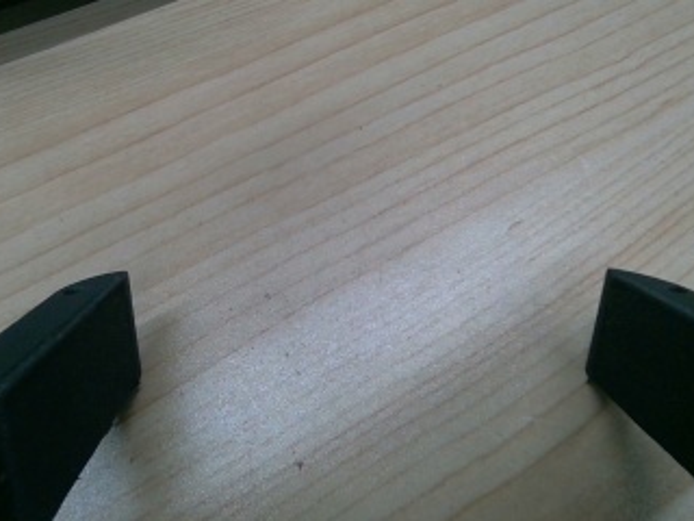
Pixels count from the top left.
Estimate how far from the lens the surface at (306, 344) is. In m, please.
About 0.085 m
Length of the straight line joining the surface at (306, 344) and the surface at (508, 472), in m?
About 0.039 m
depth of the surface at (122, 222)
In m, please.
About 0.095 m
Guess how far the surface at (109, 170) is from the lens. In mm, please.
About 101 mm
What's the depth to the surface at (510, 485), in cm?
About 7.7 cm
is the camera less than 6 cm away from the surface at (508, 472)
No
